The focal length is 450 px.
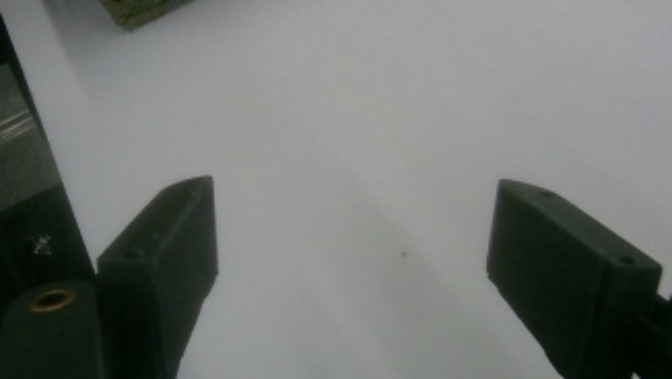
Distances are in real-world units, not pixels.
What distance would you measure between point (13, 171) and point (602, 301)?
1344mm

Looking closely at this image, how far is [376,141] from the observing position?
24.7 cm

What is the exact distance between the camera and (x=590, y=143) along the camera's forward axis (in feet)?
0.769

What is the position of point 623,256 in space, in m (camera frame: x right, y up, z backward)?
(0.045, -0.010, -0.072)

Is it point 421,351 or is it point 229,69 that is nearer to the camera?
point 421,351

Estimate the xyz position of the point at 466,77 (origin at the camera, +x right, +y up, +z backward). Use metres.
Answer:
(0.077, 0.067, -0.267)

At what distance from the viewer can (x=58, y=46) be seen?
31.8cm

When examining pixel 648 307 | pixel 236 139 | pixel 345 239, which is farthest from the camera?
pixel 236 139

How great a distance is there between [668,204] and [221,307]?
0.688 feet

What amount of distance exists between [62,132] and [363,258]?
20.6cm

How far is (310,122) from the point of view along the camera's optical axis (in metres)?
0.258

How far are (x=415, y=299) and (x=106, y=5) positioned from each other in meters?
0.295

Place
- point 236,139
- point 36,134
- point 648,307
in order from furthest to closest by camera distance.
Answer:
point 36,134
point 236,139
point 648,307

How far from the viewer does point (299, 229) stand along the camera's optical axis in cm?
22.1

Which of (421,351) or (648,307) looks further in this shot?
(421,351)

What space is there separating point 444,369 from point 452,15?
223 mm

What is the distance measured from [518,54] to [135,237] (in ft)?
0.855

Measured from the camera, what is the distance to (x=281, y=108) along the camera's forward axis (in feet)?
0.872

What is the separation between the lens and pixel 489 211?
0.218 m

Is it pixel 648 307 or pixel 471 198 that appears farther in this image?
pixel 471 198

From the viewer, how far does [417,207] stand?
0.223m

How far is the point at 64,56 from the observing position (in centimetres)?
31.1

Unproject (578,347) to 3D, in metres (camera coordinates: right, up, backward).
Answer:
(0.040, -0.026, -0.076)
